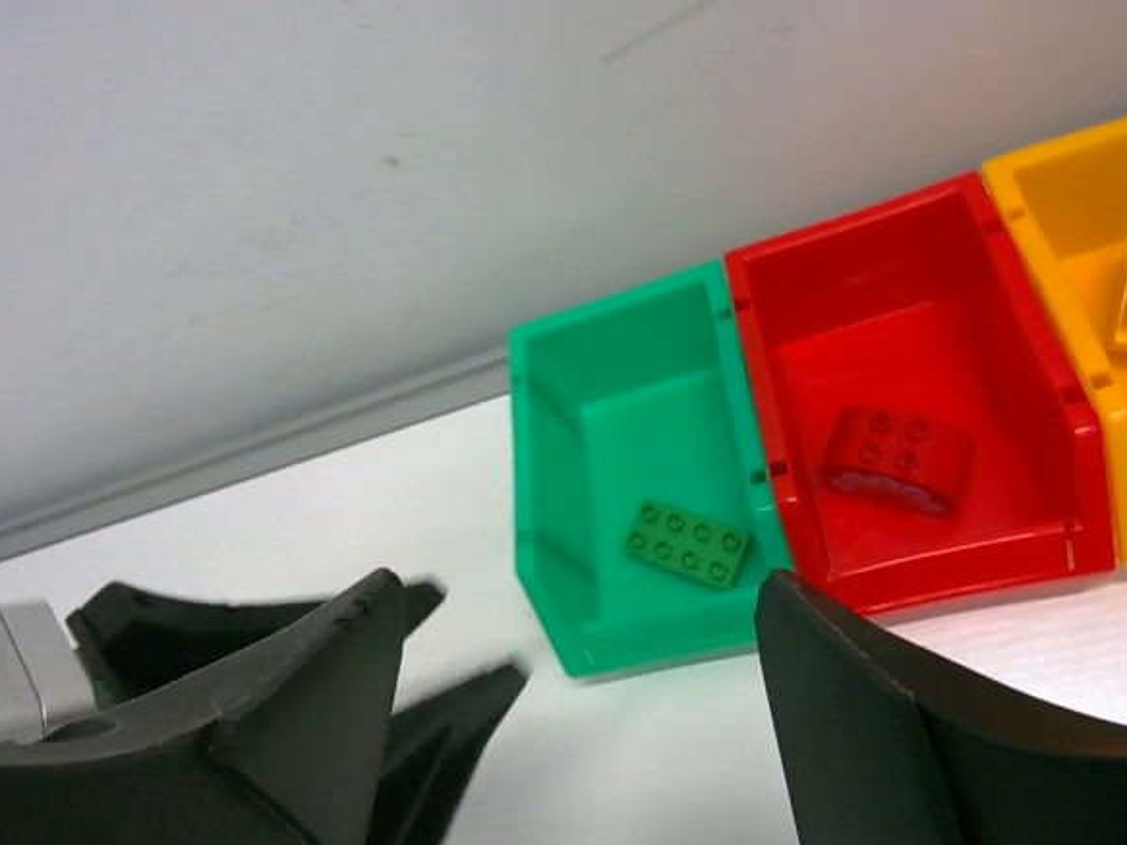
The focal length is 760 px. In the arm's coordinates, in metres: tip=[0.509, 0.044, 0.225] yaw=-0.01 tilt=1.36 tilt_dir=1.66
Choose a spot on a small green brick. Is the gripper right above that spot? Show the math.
Small green brick: pixel (671, 540)
Going straight down, the gripper lands at: (799, 752)
Error right in the image: about -0.049 m
Error up in the image: about 0.107 m
Image right, in the arm's axes = (cos(yaw), sin(yaw)) = (cos(-0.01), sin(-0.01)) = (1.000, -0.010)
Image up, in the arm's axes = (-sin(yaw), cos(yaw)) = (0.010, 1.000)
Move = error right * image right + error up * image up = -0.049 * (1.000, -0.010) + 0.107 * (0.010, 1.000) = (-0.048, 0.107) m
New position = tip + move = (0.509, 0.044) + (-0.048, 0.107) = (0.461, 0.151) m
Distance to move = sqrt((-0.048)^2 + 0.107^2) = 0.117 m
Lined up (within 0.02 m)? 0.117 >= 0.02, so no
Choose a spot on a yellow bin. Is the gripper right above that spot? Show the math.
Yellow bin: pixel (1079, 194)
Going straight down, the gripper lands at: (799, 752)
Error right in the image: about 0.168 m
Error up in the image: about 0.224 m
Image right, in the arm's axes = (cos(yaw), sin(yaw)) = (cos(-0.01), sin(-0.01)) = (1.000, -0.010)
Image up, in the arm's axes = (-sin(yaw), cos(yaw)) = (0.010, 1.000)
Move = error right * image right + error up * image up = 0.168 * (1.000, -0.010) + 0.224 * (0.010, 1.000) = (0.170, 0.222) m
New position = tip + move = (0.509, 0.044) + (0.170, 0.222) = (0.679, 0.266) m
Distance to move = sqrt(0.170^2 + 0.222^2) = 0.280 m
Lined up (within 0.02 m)? 0.280 >= 0.02, so no
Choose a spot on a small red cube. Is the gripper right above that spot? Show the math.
Small red cube: pixel (895, 459)
Going straight down, the gripper lands at: (799, 752)
Error right in the image: about 0.065 m
Error up in the image: about 0.113 m
Image right, in the arm's axes = (cos(yaw), sin(yaw)) = (cos(-0.01), sin(-0.01)) = (1.000, -0.010)
Image up, in the arm's axes = (-sin(yaw), cos(yaw)) = (0.010, 1.000)
Move = error right * image right + error up * image up = 0.065 * (1.000, -0.010) + 0.113 * (0.010, 1.000) = (0.066, 0.112) m
New position = tip + move = (0.509, 0.044) + (0.066, 0.112) = (0.575, 0.156) m
Distance to move = sqrt(0.066^2 + 0.112^2) = 0.130 m
Lined up (within 0.02 m)? 0.130 >= 0.02, so no
